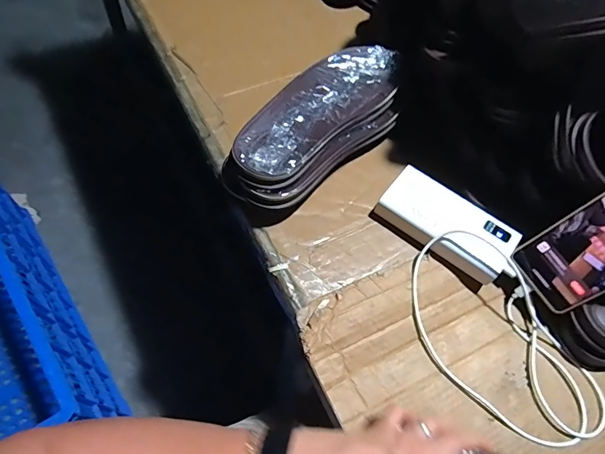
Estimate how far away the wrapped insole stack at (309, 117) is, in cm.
46.2
